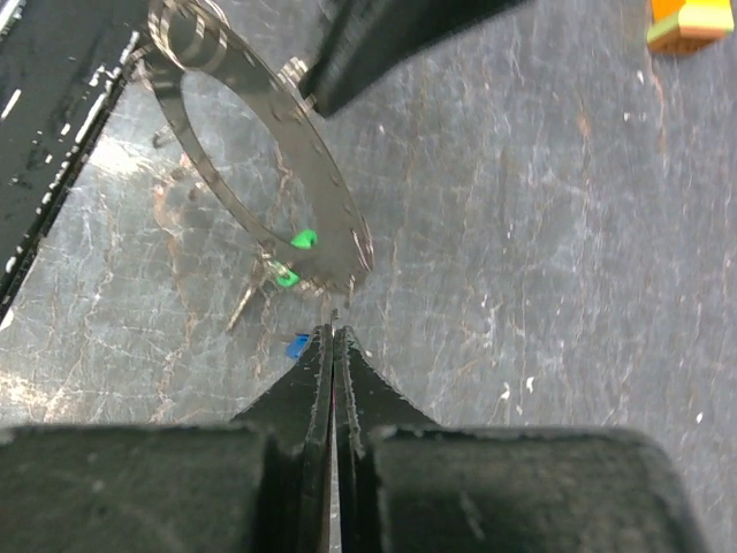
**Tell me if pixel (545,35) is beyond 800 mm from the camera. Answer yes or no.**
No.

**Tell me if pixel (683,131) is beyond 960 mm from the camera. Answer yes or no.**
No.

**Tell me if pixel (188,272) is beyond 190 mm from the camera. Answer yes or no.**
Yes.

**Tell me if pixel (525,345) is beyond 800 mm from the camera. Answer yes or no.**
No.

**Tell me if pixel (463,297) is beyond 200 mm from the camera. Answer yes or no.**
Yes.

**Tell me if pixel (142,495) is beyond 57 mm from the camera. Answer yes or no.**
No.

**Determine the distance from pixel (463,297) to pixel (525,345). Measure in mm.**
69 mm.

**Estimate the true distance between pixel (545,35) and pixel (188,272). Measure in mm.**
362 mm.

